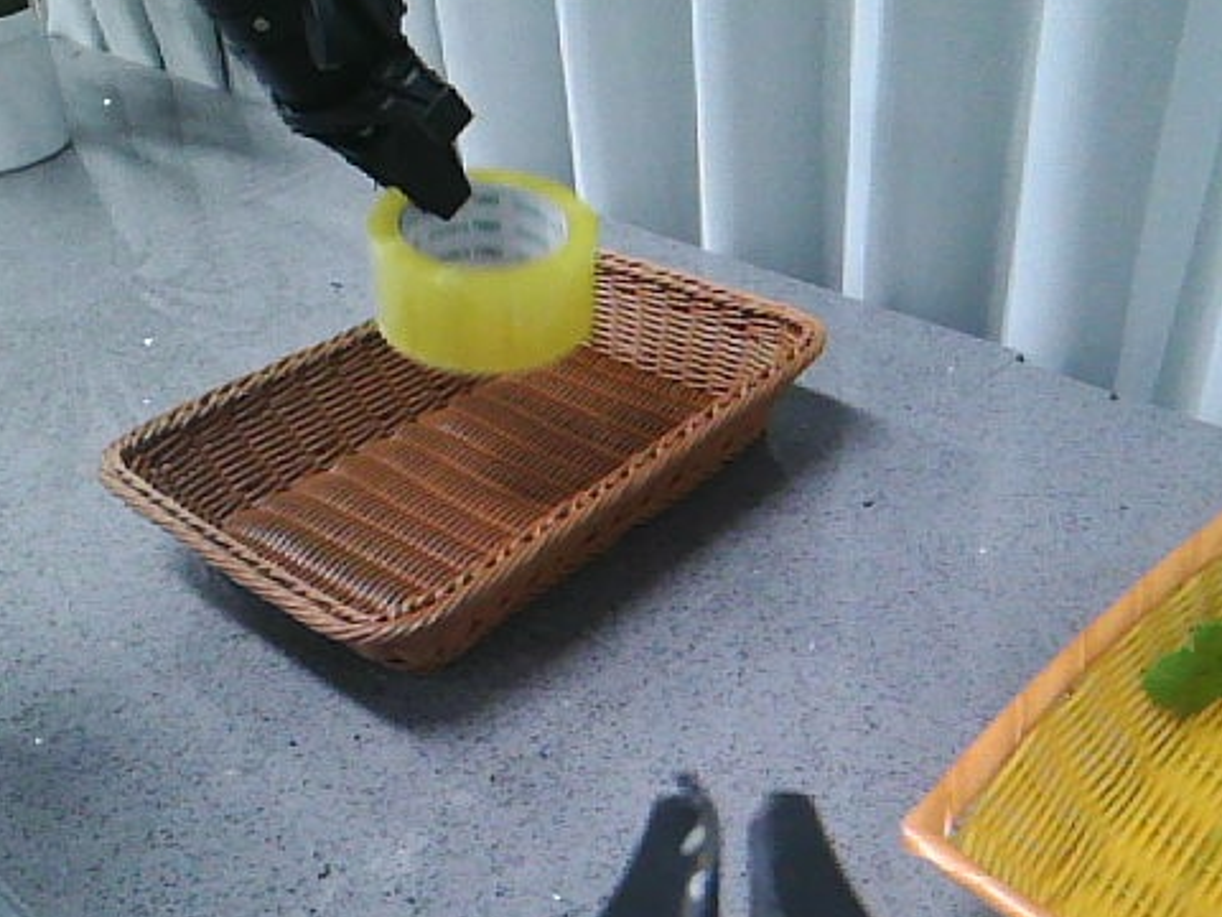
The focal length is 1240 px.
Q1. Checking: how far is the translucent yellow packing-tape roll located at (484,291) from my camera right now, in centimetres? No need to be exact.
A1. 58 cm

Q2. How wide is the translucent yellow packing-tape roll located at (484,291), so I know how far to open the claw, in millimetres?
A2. 105 mm

